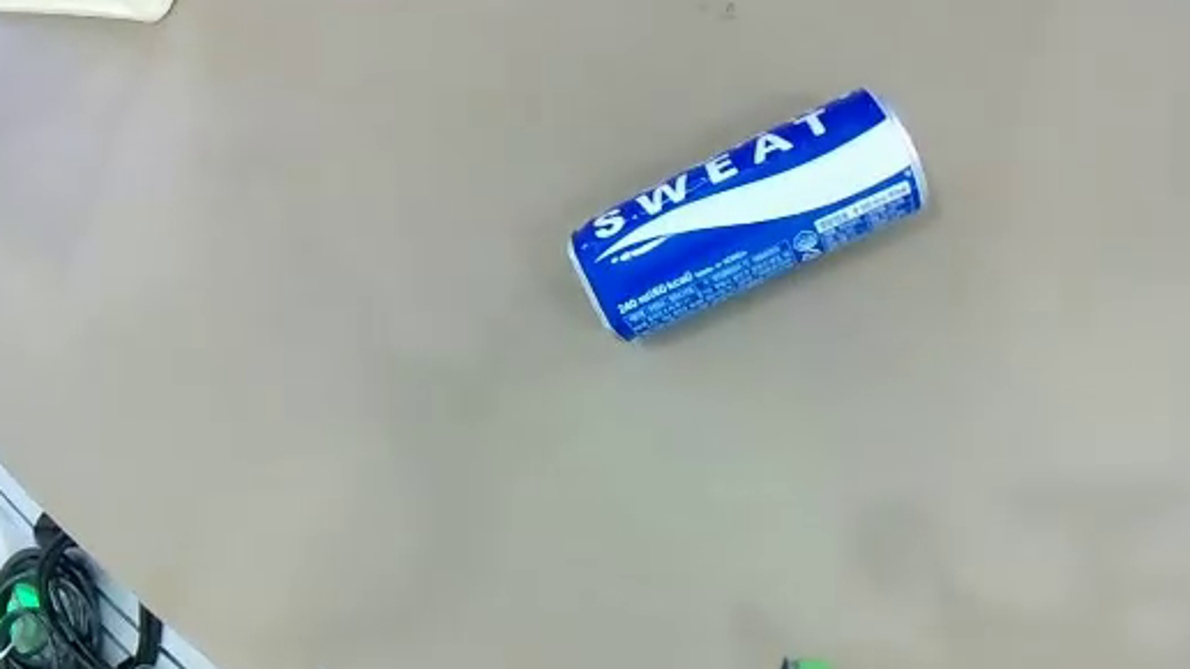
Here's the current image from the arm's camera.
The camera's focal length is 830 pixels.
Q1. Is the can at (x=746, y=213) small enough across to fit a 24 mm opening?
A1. no

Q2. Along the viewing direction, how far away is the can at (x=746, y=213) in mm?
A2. approximately 284 mm

